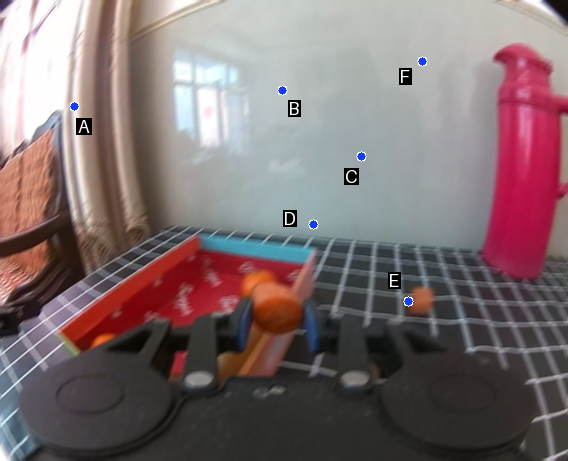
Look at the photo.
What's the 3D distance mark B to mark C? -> 19.6 cm
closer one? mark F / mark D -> mark F
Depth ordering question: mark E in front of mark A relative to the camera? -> yes
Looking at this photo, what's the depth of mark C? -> 44.3 cm
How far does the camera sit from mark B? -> 44.3 cm
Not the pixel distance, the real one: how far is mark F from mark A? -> 74.7 cm
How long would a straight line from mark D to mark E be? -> 26.9 cm
